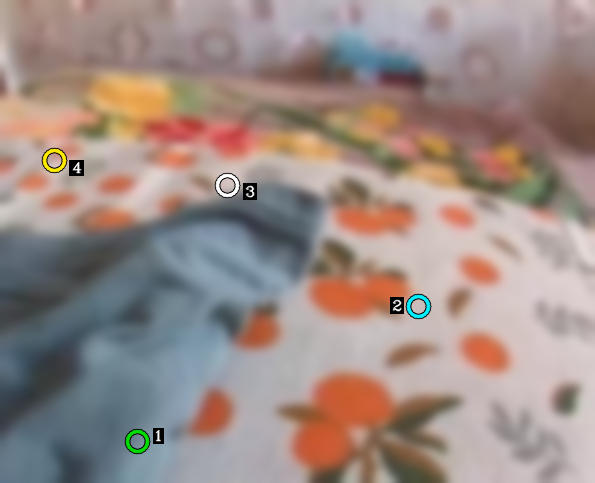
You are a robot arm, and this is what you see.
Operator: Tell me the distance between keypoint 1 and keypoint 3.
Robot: Approx. 194mm.
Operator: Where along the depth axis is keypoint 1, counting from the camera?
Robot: Approx. 132mm.
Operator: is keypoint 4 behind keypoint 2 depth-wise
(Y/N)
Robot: Y.
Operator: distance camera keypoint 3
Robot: Approx. 307mm.
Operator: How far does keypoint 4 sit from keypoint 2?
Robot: Approx. 238mm.
